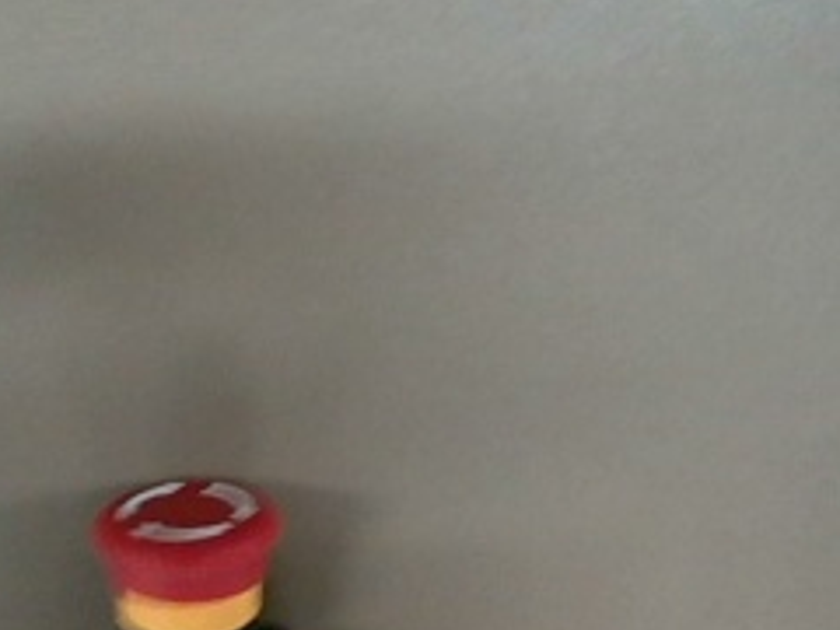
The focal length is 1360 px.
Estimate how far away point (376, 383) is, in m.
0.297
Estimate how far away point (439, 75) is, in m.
0.280
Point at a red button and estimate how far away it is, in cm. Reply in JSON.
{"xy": [183, 544], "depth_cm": 27.4}
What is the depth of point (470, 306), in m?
0.293
